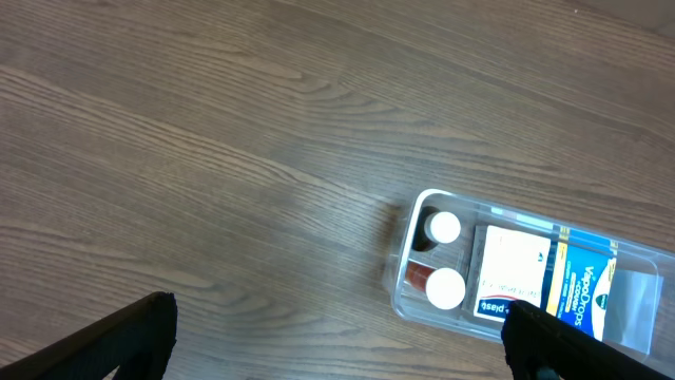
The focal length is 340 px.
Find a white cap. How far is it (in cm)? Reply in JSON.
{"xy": [446, 288], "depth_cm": 29.0}
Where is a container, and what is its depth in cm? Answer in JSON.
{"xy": [638, 334], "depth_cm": 39.3}
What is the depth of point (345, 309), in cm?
41.5
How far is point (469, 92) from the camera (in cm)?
46.6
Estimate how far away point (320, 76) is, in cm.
44.6
